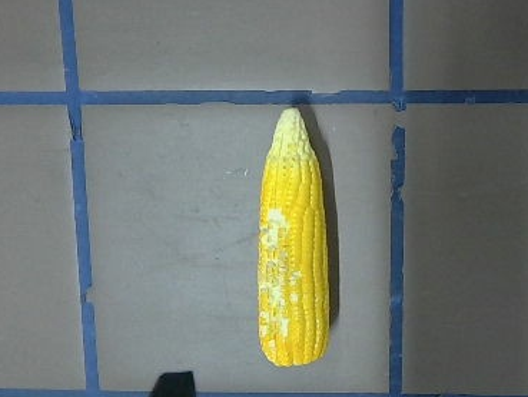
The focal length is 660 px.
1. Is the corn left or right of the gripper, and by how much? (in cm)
left: 4.9
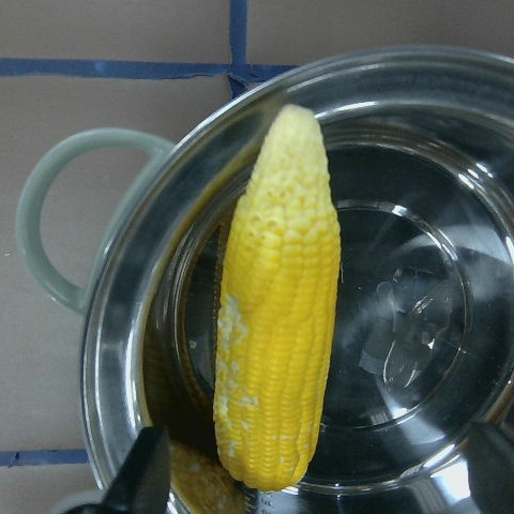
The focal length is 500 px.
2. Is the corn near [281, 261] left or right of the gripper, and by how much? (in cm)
left: 1.1
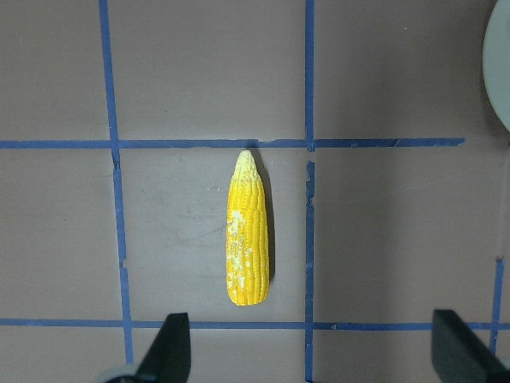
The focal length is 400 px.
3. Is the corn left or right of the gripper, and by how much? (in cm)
left: 4.9
